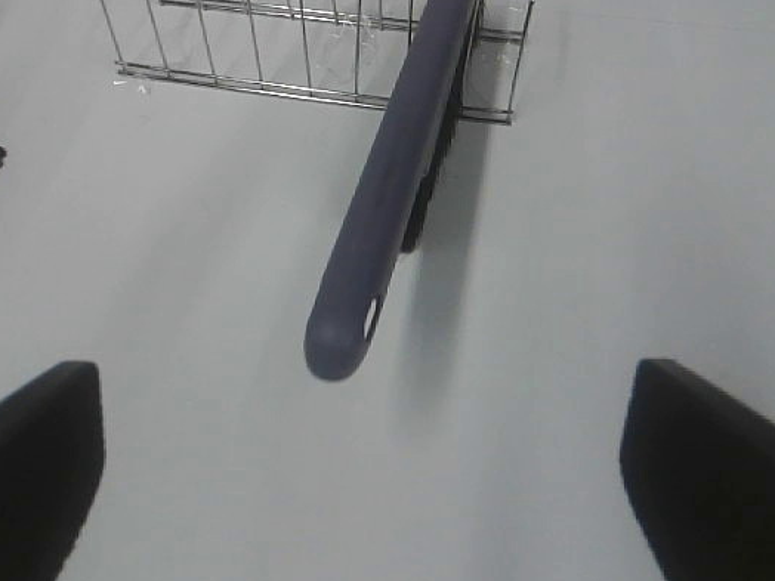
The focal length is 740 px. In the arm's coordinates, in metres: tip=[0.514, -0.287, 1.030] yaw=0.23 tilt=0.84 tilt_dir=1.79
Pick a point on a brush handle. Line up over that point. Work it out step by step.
Brush handle: at (401, 173)
Spot straight below the gripper: (342, 541)
Offset right in the image ≈ 0.027 m
Offset up in the image ≈ 0.161 m
Image right, in the arm's axes = (cos(yaw), sin(yaw)) = (cos(0.23), sin(0.23)) = (0.974, 0.228)
Image up, in the arm's axes = (-sin(yaw), cos(yaw)) = (-0.228, 0.974)
Move = offset right × image right + offset up × image up = 0.027 × (0.974, 0.228) + 0.161 × (-0.228, 0.974) = (-0.010, 0.163) m
New position = tip + move = (0.514, -0.287) + (-0.010, 0.163) = (0.504, -0.124) m
Distance to move = √((-0.010)² + 0.163²) = 0.163 m
Lined up before moving (within 0.02 m)? 0.163 ≥ 0.02, so no
